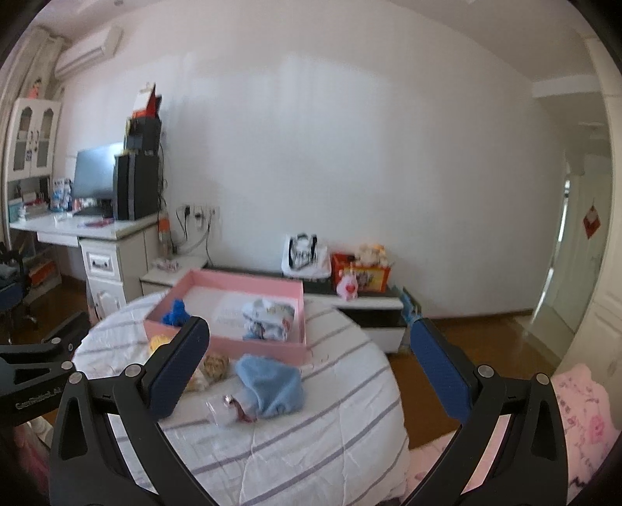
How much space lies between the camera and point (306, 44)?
113.1cm

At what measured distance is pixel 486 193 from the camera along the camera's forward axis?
151.0 centimetres

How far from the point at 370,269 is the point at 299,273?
413mm

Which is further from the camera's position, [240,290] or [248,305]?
[240,290]

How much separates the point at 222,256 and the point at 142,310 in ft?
3.615

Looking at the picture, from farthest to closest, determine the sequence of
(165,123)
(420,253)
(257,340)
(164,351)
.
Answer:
(420,253) → (165,123) → (257,340) → (164,351)

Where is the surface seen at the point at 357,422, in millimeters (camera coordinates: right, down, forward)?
(66, 232, 260)

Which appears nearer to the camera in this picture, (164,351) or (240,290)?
(164,351)

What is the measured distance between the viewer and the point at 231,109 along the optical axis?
1239mm

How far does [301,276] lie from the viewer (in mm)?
1389

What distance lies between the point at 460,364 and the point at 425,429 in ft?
4.156

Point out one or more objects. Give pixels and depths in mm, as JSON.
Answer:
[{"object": "light blue cloth", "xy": [272, 385], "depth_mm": 272}, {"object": "pink box", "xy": [233, 345], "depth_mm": 348}, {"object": "low cabinet", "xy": [369, 308], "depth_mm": 1261}, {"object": "striped round table", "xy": [331, 428], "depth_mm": 249}, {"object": "patterned white-blue cloth", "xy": [268, 319], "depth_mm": 372}]

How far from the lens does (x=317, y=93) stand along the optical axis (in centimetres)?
125.0

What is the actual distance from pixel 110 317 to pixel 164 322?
0.177 m

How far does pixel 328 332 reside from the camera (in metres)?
0.466

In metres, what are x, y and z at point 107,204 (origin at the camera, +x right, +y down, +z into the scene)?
(-1.333, -0.305, 1.145)

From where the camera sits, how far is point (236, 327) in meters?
0.440

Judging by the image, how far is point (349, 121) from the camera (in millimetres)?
1314
